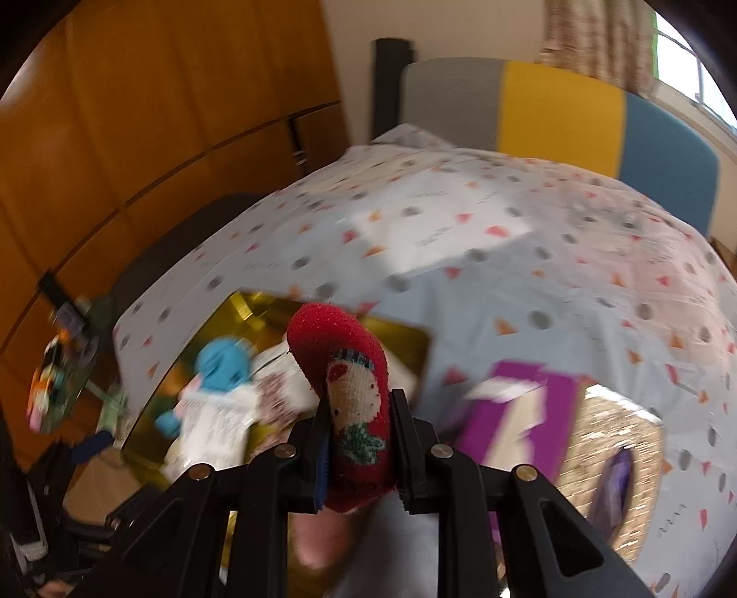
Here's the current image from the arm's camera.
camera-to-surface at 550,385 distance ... 13.0 cm.
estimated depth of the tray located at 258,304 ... 37.5 cm.
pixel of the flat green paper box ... No flat green paper box in this image.
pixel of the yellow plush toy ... Yellow plush toy not found.
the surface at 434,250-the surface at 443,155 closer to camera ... The surface at 434,250.
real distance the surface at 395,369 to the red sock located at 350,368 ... 17.9 cm.
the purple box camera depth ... 12.6 cm.
